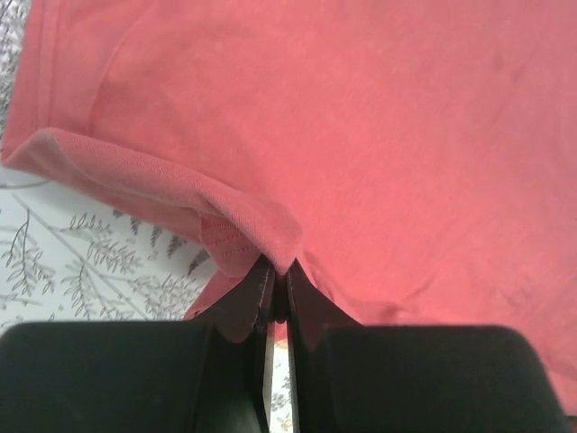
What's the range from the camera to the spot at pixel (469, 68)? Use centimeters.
The camera is 25.4 centimeters from the spot at pixel (469, 68).
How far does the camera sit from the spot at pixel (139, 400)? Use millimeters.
30 millimeters.
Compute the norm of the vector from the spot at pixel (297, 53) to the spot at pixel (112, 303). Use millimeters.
Approximately 195 millimeters.
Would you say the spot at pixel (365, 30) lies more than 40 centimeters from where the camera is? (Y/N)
N
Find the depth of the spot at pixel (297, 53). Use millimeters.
Somewhere near 215 millimeters.
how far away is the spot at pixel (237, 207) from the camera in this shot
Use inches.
Looks like 5.5 inches.
